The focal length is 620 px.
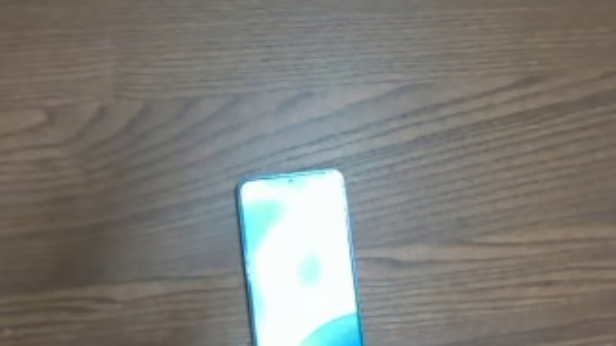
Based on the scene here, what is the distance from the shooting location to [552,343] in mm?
462

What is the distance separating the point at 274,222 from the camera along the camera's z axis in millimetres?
427

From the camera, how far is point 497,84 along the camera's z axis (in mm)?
479

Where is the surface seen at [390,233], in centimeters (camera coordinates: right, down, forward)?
(6.0, 4.4, 44.9)

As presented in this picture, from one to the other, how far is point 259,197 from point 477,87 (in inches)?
7.46

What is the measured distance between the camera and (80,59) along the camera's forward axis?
0.425 m

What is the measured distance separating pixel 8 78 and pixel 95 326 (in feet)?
0.586

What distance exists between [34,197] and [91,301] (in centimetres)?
8.0

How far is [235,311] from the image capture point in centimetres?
42.4

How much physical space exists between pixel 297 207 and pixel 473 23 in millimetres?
202

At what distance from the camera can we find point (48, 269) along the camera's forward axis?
406mm

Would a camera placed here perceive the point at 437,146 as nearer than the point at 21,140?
No

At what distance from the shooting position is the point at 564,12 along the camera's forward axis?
1.629 ft

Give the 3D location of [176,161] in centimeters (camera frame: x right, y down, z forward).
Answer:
(-9.2, -0.8, 42.9)

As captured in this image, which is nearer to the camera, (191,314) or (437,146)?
(191,314)

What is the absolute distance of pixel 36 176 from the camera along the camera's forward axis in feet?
1.349

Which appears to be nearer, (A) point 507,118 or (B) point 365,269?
(B) point 365,269

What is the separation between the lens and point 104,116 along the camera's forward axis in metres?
0.424

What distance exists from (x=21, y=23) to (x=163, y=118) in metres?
0.117

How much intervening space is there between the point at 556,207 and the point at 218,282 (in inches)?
10.36

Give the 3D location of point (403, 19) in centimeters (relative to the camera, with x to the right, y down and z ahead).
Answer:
(7.3, -11.7, 47.1)
